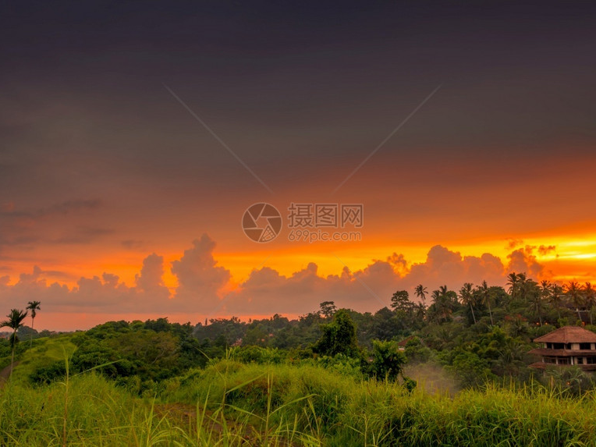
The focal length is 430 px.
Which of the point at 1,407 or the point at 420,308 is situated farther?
the point at 420,308

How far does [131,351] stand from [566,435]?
2964 centimetres

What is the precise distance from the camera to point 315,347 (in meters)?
22.1

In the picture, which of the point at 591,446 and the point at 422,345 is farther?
the point at 422,345

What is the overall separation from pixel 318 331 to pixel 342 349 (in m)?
27.9

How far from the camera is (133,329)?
39.3m

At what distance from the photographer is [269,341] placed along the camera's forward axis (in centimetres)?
4596

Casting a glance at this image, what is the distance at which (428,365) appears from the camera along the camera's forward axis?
124 feet

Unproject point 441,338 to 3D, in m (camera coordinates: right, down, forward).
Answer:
(17.98, 14.39, 53.82)

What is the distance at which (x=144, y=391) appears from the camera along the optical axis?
50.1 ft

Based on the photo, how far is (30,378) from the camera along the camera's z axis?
2524 centimetres

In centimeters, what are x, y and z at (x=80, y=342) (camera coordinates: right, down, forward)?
(-1671, 917, 3349)

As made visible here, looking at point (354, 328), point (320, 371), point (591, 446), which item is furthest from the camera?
point (354, 328)

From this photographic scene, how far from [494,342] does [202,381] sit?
36.1 meters

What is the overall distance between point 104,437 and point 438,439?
5.67 m

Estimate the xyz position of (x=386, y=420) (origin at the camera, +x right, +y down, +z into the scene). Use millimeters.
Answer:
(1555, 3459, 7572)

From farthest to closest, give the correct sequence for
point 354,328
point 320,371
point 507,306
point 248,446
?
point 507,306 > point 354,328 > point 320,371 > point 248,446

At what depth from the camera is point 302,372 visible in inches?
496

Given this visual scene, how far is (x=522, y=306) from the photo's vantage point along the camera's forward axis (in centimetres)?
6828

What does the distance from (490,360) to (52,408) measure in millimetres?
40812

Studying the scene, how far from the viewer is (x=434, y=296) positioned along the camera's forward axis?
3055 inches

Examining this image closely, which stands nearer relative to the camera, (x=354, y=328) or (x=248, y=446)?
(x=248, y=446)

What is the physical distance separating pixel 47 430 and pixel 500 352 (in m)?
43.3
